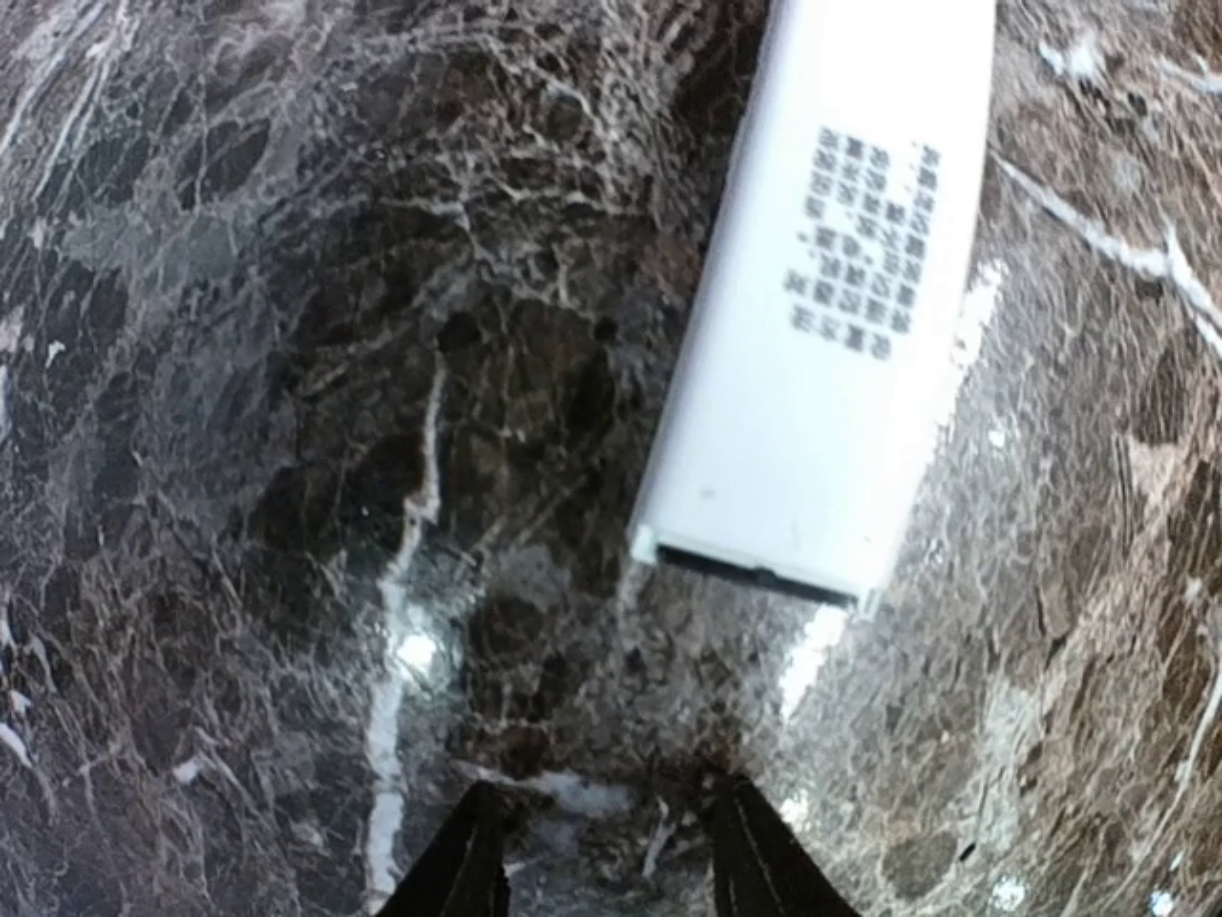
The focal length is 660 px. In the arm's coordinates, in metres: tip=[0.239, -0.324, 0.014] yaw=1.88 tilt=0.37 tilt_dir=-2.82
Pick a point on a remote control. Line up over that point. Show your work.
Remote control: pixel (821, 308)
Spot straight below the gripper: (610, 801)
Gap right in the image ≈ 0.023 m
Gap up in the image ≈ 0.070 m
Image right, in the arm's axes = (cos(yaw), sin(yaw)) = (cos(1.88), sin(1.88)) = (-0.304, 0.953)
Image up, in the arm's axes = (-sin(yaw), cos(yaw)) = (-0.953, -0.304)
Move = gap right · image right + gap up · image up = 0.023 · (-0.304, 0.953) + 0.070 · (-0.953, -0.304) = (-0.074, 0.001) m
New position = tip + move = (0.239, -0.324) + (-0.074, 0.001) = (0.165, -0.323) m
Length of the move = √((-0.074)² + 0.001²) = 0.074 m
Lined up before the move (within 0.02 m)? 0.074 ≥ 0.02, so no
